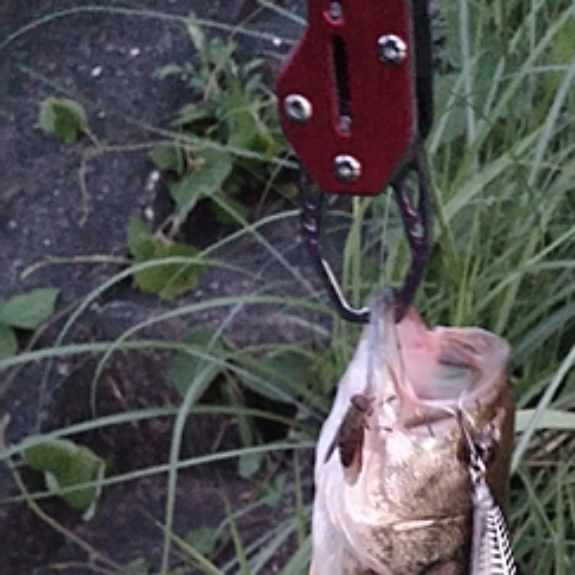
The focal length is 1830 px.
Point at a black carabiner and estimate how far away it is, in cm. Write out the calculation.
Location: (408, 218)
Opposite edges: (322, 278), (427, 195)
Span in pixels = √((427 − 322)² + (278 − 195)²) = 134 px
Real span ≈ 4.1 cm
Depth = focal length × real span / span in pixels = 1830 × 4.1 / 134 = 56.0 cm
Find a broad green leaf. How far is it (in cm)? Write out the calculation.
Location: (69, 472)
Opposite edges: (31, 443), (98, 498)
Span in pixels = √((98 − 31)² + (498 − 443)²) = 87 px
Real span ≈ 4.8 cm
Depth = focal length × real span / span in pixels = 1830 × 4.8 / 87 = 101.0 cm
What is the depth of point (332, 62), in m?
0.536
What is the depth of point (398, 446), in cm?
59.2
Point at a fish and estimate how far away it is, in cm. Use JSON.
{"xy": [417, 535], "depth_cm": 61.5}
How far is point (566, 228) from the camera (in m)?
0.957
